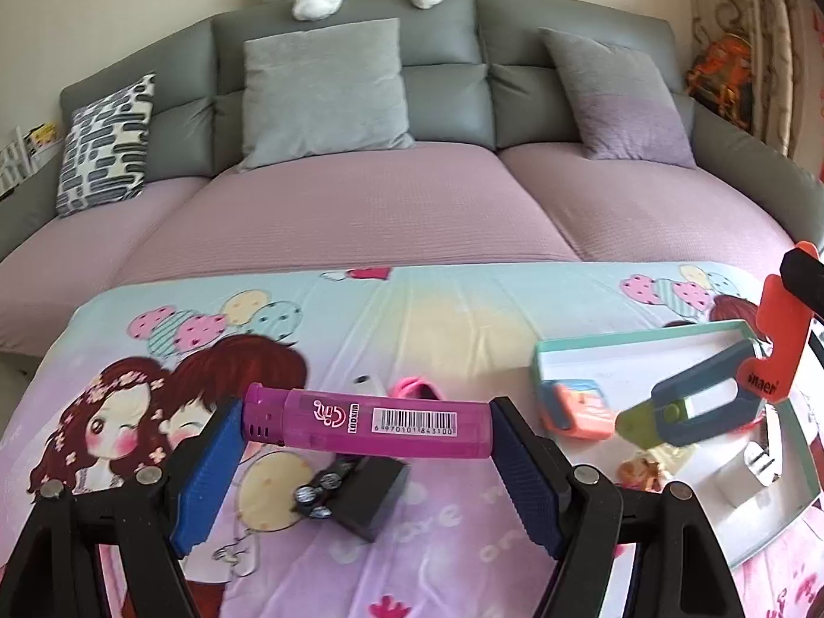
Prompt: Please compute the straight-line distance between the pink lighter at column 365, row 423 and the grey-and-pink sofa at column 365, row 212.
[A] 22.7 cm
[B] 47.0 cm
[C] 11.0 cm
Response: B

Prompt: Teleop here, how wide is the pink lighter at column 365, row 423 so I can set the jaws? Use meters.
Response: 0.018 m.

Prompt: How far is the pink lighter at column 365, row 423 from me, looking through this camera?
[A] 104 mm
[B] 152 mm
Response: A

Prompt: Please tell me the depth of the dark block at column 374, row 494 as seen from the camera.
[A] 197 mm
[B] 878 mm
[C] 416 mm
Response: A

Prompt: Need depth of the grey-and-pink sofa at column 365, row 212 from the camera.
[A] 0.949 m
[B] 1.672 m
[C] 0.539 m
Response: C

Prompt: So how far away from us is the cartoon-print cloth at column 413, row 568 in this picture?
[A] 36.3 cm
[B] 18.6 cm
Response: B

